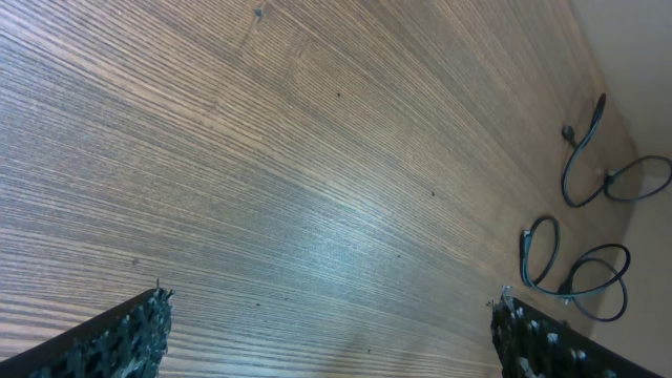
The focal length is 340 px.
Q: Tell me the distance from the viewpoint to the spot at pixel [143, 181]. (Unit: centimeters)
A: 20.4 centimeters.
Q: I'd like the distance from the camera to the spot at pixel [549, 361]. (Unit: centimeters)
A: 7.2 centimeters.
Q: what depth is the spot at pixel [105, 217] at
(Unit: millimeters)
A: 196 millimeters.
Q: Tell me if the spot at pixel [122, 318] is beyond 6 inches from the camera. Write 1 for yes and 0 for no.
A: 0
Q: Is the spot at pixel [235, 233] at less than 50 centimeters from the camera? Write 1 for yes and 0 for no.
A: 1
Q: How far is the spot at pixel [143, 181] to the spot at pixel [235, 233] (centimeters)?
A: 7.0 centimeters.
